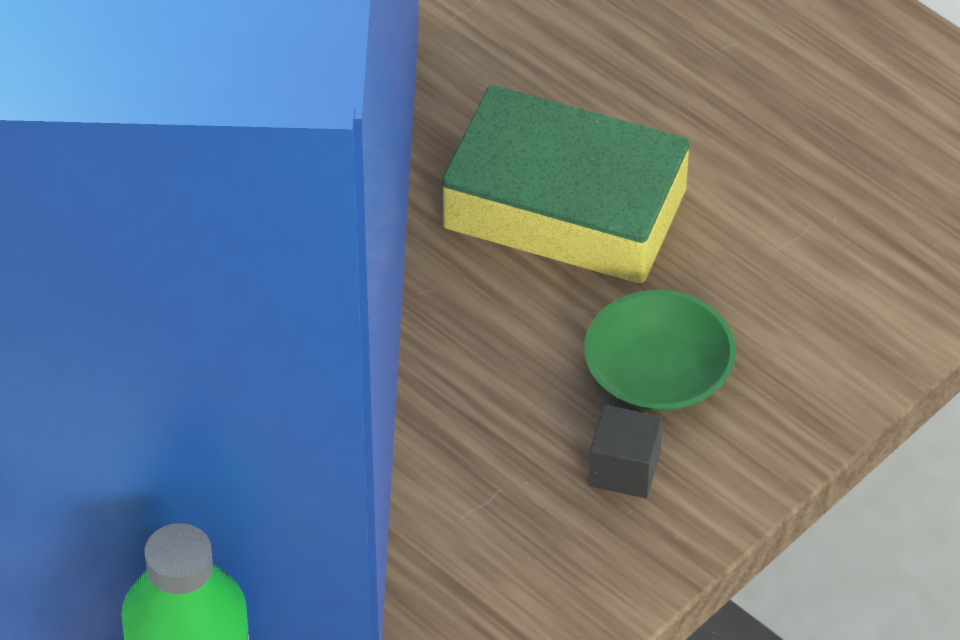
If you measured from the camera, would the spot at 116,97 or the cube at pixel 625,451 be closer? The spot at 116,97.
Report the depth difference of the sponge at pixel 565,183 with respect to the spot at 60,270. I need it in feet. Approximately 1.3 ft.
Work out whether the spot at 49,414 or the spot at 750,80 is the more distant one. The spot at 750,80.
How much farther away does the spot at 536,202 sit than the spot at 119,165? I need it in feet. Approximately 1.4 ft.
